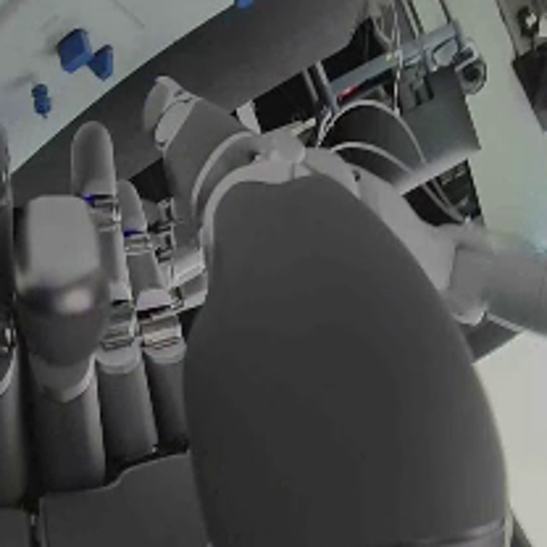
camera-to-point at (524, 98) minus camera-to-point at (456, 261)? By about 228.9 centimeters.
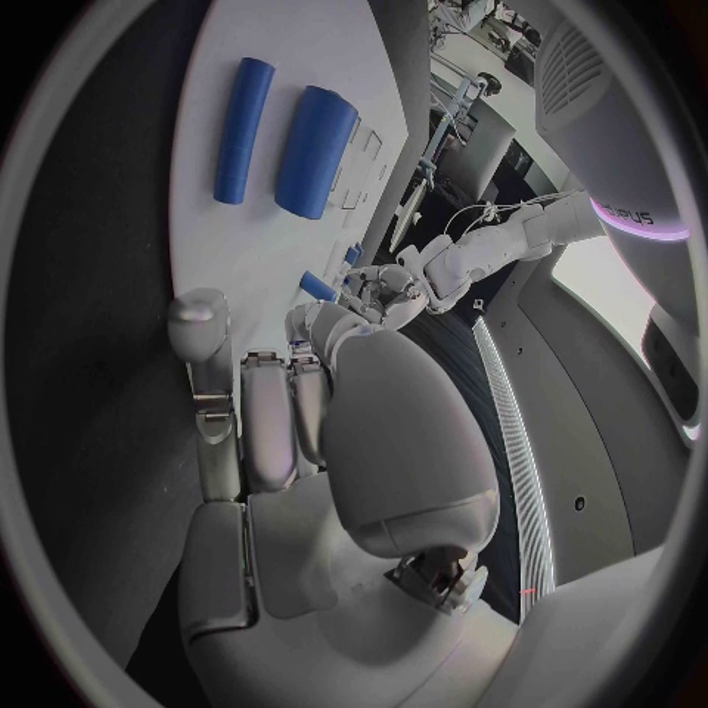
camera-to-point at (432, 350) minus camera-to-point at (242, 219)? By about 170.6 centimeters.
